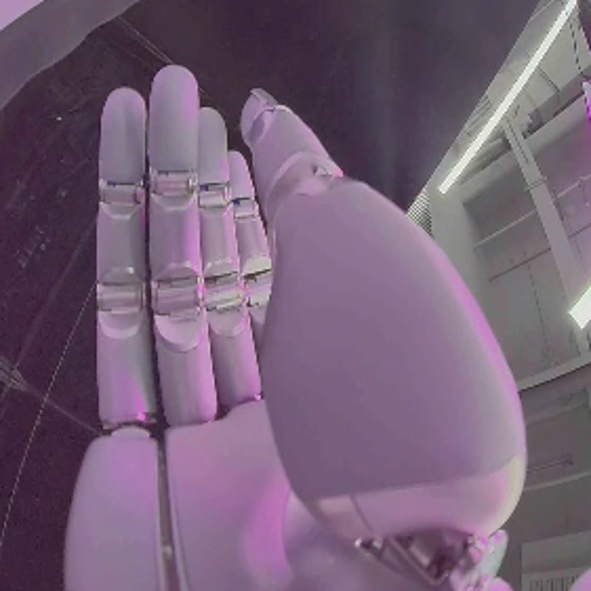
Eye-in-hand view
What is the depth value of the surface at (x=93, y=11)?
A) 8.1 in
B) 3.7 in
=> A
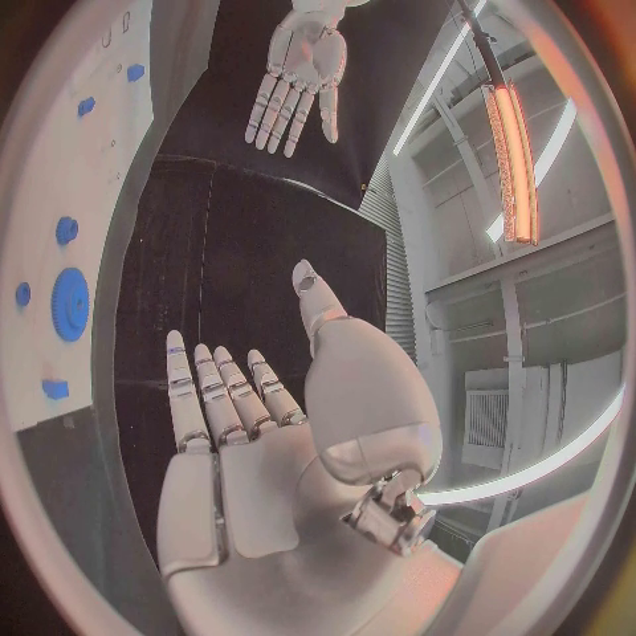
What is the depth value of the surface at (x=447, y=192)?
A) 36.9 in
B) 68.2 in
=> B
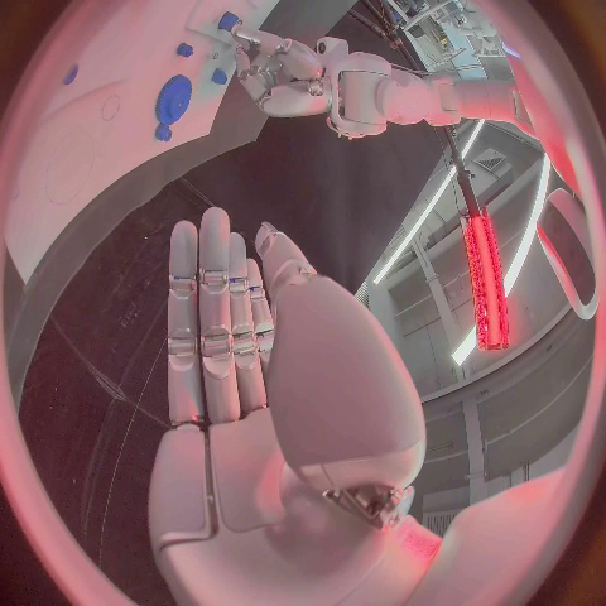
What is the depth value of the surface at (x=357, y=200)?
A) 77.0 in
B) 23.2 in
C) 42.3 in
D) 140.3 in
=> C
